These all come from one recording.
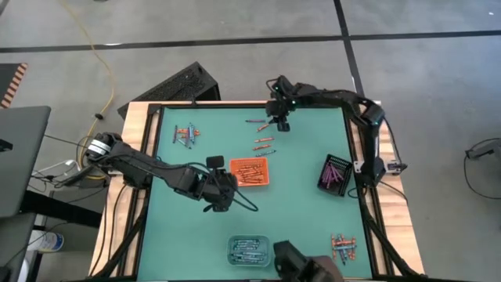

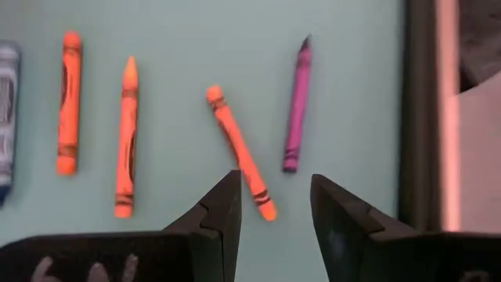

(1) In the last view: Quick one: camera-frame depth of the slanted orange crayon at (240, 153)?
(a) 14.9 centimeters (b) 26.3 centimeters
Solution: (a)
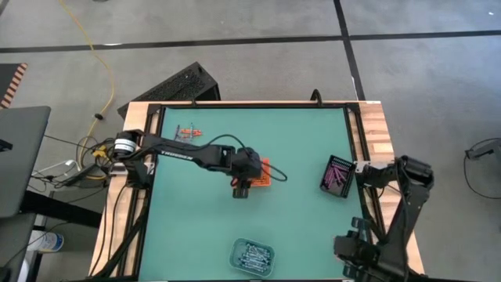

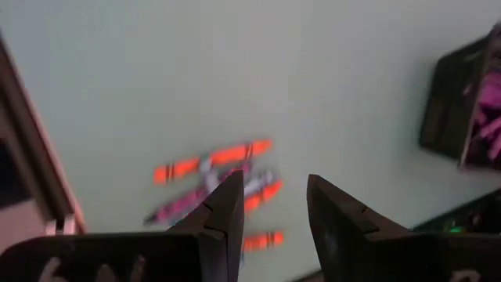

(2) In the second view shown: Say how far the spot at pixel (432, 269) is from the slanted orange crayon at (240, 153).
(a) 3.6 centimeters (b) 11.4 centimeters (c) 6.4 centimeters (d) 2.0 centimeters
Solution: (b)
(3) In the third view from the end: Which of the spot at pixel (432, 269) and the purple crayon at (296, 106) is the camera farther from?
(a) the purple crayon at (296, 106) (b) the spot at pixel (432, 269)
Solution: (a)
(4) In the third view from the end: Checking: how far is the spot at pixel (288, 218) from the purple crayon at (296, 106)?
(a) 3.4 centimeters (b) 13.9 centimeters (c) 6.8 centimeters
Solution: (c)
